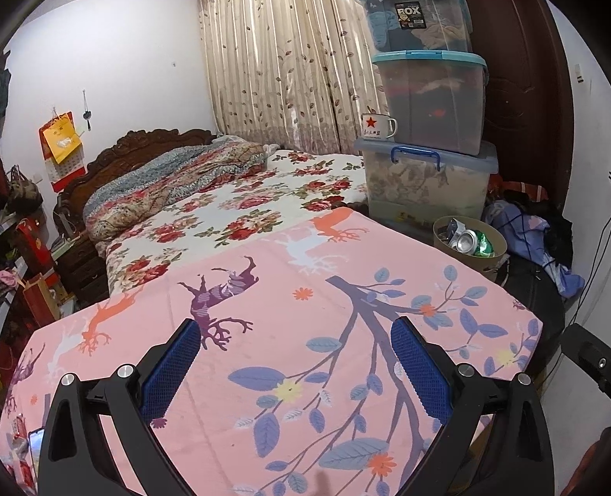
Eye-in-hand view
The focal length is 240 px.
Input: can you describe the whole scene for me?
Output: it's a cluttered bedroom seen from above a surface covered in a pink cloth, with two dark gripper fingers with blue pads in the foreground. behind it there's a bed with floral bedding and a carved wooden headboard, next to patterned curtains. on the right are stacked storage boxes, a mug with a red star and a bin with cans in it.
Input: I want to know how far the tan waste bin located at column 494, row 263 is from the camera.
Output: 437 millimetres
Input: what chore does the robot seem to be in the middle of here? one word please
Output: tidying
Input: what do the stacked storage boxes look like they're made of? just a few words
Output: clear plastic
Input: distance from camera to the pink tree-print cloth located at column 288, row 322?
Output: 345 millimetres
